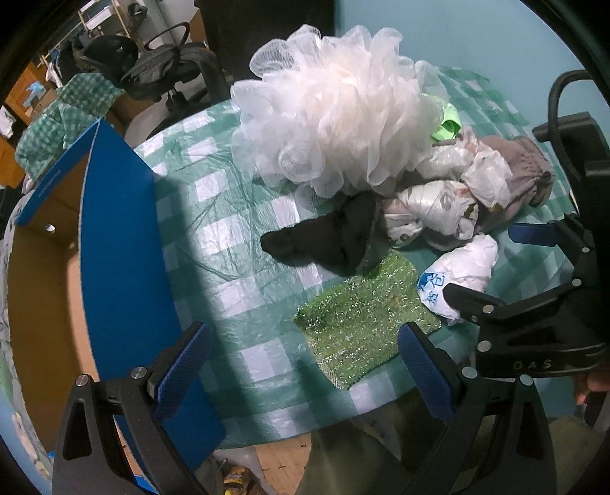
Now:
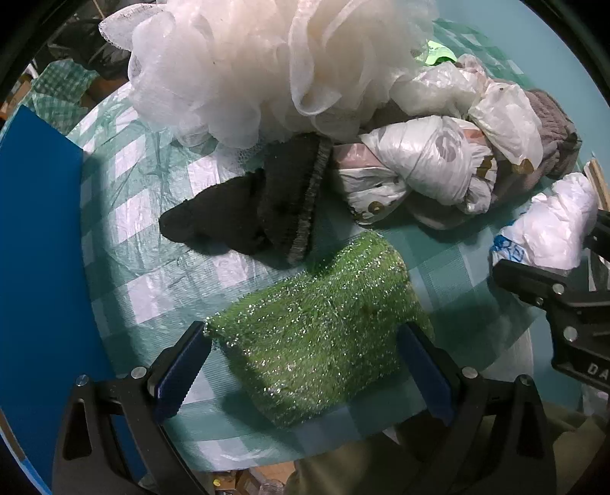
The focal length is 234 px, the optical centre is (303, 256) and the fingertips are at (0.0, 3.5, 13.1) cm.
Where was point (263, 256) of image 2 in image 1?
[332, 267]
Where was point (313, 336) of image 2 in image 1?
[364, 315]
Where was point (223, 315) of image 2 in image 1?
[309, 304]
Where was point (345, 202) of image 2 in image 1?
[386, 234]
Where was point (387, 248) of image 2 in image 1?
[406, 261]
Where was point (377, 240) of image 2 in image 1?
[399, 256]
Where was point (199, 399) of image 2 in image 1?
[276, 374]
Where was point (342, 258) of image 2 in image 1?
[380, 267]
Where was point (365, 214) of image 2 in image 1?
[397, 241]
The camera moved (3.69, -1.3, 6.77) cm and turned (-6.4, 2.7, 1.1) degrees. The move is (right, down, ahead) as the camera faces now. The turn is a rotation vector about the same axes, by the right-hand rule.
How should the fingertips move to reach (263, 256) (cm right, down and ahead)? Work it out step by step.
In image 1: (332, 267)
Lens distortion: small
Corrected for the turn = (332, 267) rotated by (6.4, -2.7, -1.1) degrees = (321, 240)
Shift in x = 321 - 263 = 58 px
Pixels from centre = 321 - 303 = 18 px
Depth = (focal length · move right - pixels from centre · move ahead) / shift = (234 · 3.69 - 18 · 6.77) / 58 = (863.46 - 121.86) / 58 = 741.6 / 58 = 12.8 cm
Right of the camera = (x - centre x) · depth / focal length = (263 - 303) · 12.8 / 234 = -2.2 cm
Down from the camera = (y - centre y) · depth / focal length = (256 - 256) · 12.8 / 234 = 0.0 cm
From the fingertips = (right, down, depth) - fingertips = (-2.2, 0.0, 12.8) - (0.0, 3.5, 13.1) = (-2.2, -3.5, -0.3) cm
If I closed now, would that point be between the fingertips? no
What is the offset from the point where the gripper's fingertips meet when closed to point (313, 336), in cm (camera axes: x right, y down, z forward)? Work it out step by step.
In image 1: (364, 315)
Lens distortion: small
Corrected for the turn = (364, 315) rotated by (6.4, -2.7, -1.1) degrees = (352, 286)
Shift in y = 286 - 336 = -50 px
Pixels from centre = 286 - 256 = 30 px
Depth = (focal length · move down - pixels from centre · move ahead) / shift = (234 · (-1.3) - 30 · 6.77) / (-50) = (-304.2 - 203.1) / (-50) = -507.3 / (-50) = 10.1 cm
Right of the camera ≈ 0.4 cm
Down from the camera ≈ 3.6 cm
From the fingertips = (right, down, depth) - fingertips = (0.4, 3.6, 10.1) - (0.0, 3.5, 13.1) = (0.4, 0.1, -3.0) cm
If I closed now, would that point be between the fingertips? maybe
